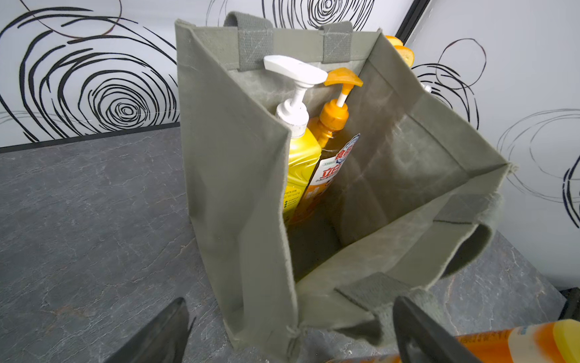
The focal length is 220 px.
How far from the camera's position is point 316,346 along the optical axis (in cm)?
33.0

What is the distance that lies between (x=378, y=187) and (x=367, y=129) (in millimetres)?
77

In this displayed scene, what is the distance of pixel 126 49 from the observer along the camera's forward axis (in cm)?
40.1

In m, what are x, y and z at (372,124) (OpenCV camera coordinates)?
(0.110, -0.070, 0.294)

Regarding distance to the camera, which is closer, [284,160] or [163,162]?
[284,160]

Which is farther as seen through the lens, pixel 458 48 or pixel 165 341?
pixel 458 48

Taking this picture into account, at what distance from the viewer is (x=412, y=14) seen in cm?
65.0

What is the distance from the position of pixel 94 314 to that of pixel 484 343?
49.4 centimetres

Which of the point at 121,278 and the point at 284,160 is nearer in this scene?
the point at 284,160

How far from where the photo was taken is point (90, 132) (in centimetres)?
45.9

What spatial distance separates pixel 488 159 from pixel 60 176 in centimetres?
59.4

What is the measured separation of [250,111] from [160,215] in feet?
1.054

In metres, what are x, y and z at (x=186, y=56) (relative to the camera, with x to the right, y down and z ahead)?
(-0.078, -0.089, 0.168)

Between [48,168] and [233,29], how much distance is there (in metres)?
0.427

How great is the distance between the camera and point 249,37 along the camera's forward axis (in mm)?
186

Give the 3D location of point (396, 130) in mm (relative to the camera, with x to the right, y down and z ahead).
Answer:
(128, -57, 267)

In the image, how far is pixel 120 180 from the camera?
0.398m

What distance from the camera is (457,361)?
62 millimetres

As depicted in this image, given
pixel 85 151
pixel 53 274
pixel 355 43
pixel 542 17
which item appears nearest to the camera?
pixel 355 43

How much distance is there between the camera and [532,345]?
0.233m

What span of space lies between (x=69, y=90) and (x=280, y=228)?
1.659ft

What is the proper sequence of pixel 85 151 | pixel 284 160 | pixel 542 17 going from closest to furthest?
pixel 284 160
pixel 85 151
pixel 542 17

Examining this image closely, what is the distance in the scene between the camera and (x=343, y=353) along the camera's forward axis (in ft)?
1.094
